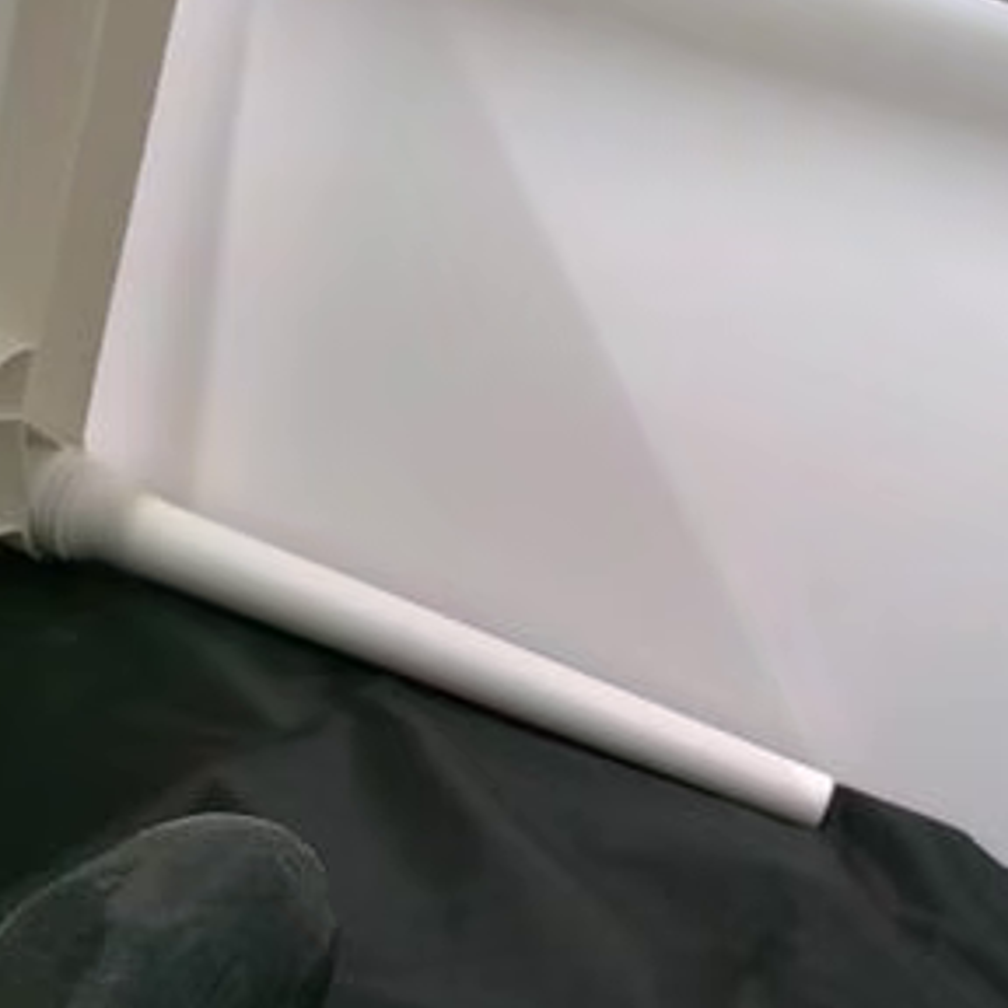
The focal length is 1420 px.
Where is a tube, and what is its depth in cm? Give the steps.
Pixel: (92, 512)
Edges: (31, 494), (824, 811)
Size in the image = sqrt((824 - 31)^2 + (811 - 494)^2) = 854 px
Real size: about 36.6 cm
Depth = focal length * real size / size in the image = 1420 * 36.6 / 854 = 60.9 cm
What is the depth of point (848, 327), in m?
0.583
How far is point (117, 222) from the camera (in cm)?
59.9
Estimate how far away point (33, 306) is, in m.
0.563
